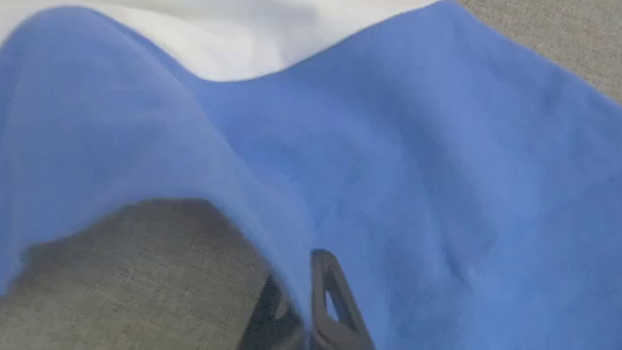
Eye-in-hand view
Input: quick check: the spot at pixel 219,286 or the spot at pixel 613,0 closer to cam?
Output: the spot at pixel 219,286
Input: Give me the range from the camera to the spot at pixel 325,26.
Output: 5.8 in
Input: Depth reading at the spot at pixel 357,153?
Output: 5.4 in
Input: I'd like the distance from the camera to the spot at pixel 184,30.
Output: 5.7 in
